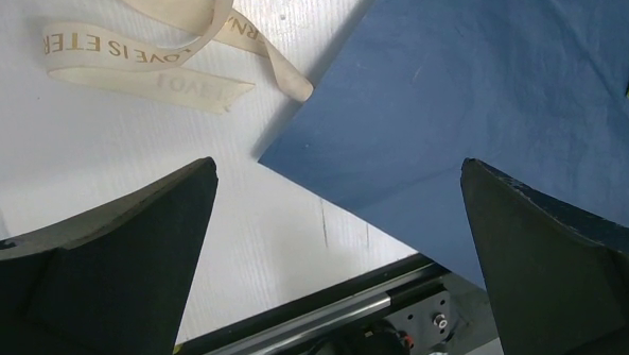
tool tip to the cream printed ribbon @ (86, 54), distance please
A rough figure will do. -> 15 cm.
